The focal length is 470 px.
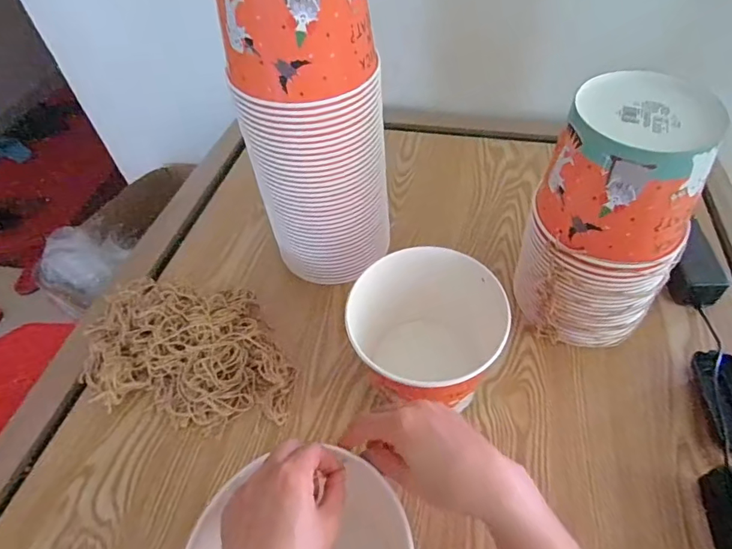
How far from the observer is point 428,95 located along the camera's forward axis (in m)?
0.822

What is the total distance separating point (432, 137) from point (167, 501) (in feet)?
2.163

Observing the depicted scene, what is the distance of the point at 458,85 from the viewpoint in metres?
0.786

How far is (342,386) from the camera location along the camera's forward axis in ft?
1.865

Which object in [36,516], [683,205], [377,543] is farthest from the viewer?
[36,516]

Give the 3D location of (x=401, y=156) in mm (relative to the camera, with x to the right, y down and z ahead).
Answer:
(64, -211, 816)

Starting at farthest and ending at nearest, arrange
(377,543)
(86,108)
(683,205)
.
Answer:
(86,108) > (377,543) > (683,205)

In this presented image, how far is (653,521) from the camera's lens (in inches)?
18.10

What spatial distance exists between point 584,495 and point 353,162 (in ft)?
1.382

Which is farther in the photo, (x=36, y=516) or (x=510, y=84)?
(x=510, y=84)

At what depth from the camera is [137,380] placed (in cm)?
57.4

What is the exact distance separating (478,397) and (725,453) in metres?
0.255

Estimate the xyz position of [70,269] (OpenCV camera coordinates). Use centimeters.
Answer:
(-58.5, -1.6, 99.5)

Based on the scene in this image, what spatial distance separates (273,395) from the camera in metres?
0.564

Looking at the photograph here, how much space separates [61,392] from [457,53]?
2.438 feet

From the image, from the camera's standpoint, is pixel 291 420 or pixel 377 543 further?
pixel 291 420

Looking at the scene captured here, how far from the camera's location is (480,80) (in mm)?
767

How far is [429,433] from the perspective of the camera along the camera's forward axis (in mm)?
363

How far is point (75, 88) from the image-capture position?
106.4 centimetres

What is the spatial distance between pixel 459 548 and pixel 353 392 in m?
0.187

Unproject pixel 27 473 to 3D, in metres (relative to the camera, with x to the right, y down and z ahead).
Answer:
(-0.352, 0.204, 0.550)

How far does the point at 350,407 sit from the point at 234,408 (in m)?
0.129

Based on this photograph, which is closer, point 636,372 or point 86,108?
point 636,372
